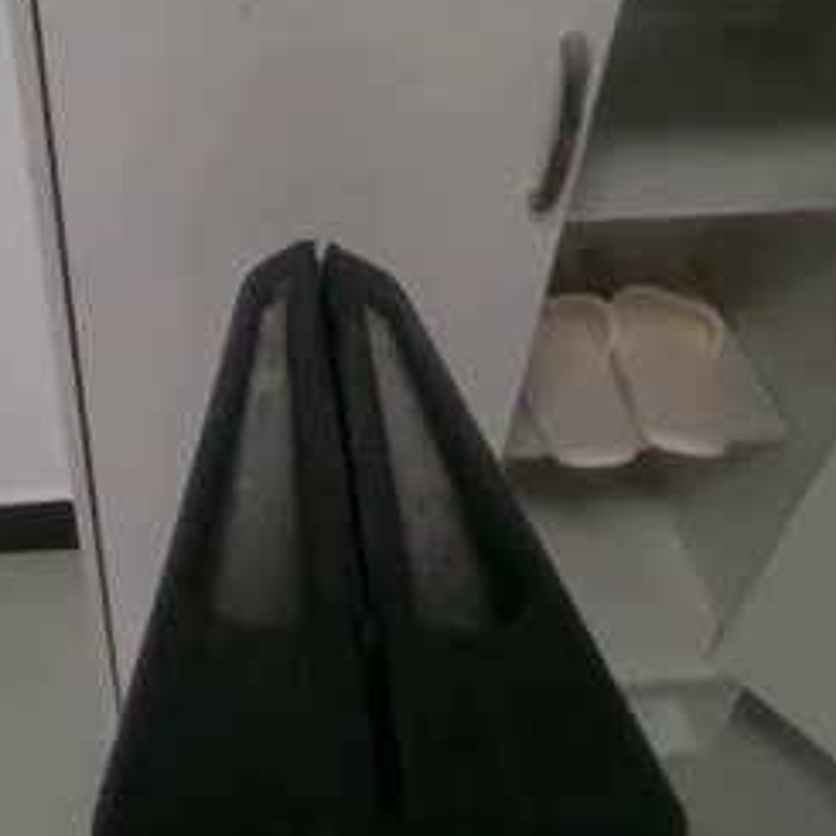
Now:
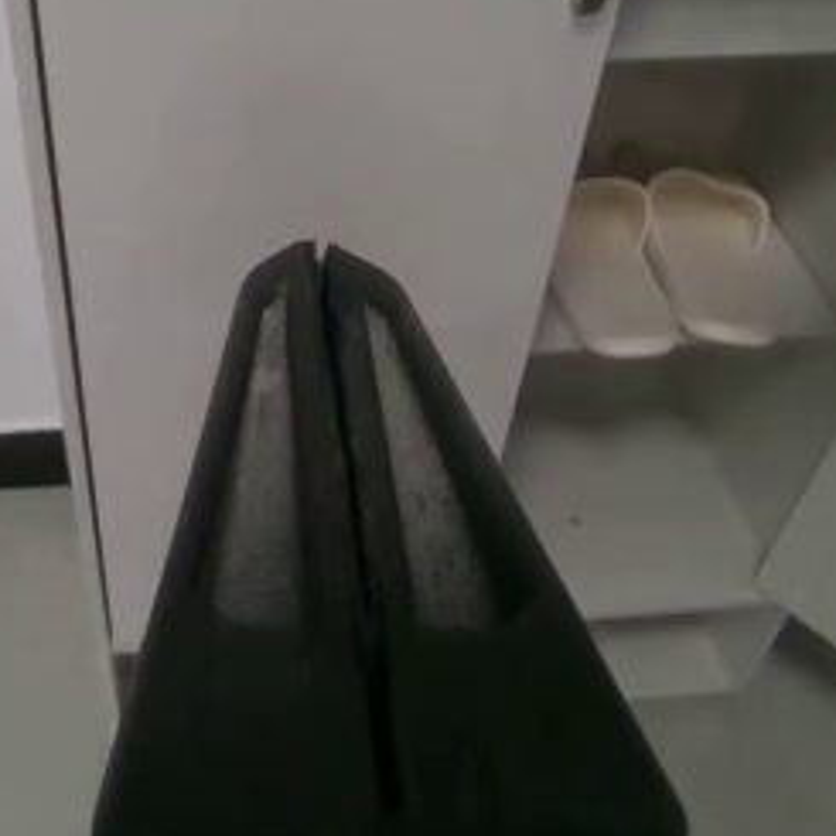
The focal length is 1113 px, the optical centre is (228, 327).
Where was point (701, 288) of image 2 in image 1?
[659, 401]
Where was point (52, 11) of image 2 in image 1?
[76, 223]
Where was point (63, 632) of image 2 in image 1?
[73, 693]
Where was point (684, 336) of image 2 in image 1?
[643, 444]
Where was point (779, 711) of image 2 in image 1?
[739, 770]
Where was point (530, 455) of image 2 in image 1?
hidden
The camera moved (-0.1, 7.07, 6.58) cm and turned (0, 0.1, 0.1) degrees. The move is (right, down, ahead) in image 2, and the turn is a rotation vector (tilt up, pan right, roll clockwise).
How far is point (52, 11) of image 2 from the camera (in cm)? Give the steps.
Same point in image 1: (76, 223)
Lens distortion: small
Without the rotation = (76, 223) rotated by (0, -0.1, -0.1) degrees = (74, 223)
Parallax in y = 223 - 11 = 212 px
Pixels from centre = 223 - 327 = -104 px
Depth = (focal length · move down - pixels from centre · move ahead) / parallax = (1113 · 7.07 - (-104) · 6.58) / 212 = (7868.91 - (-684.32)) / 212 = 8553.23 / 212 = 40.3 cm
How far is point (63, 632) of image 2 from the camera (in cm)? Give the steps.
Same point in image 1: (73, 693)
Lens distortion: small
Without the rotation = (73, 693) rotated by (0, -0.1, -0.1) degrees = (72, 693)
Parallax in y = 693 - 632 = 61 px
Pixels from centre = 693 - 327 = 366 px
Depth = (focal length · move down - pixels from centre · move ahead) / parallax = (1113 · 7.07 - 366 · 6.58) / 61 = (7868.91 - 2408.28) / 61 = 5460.63 / 61 = 89.5 cm
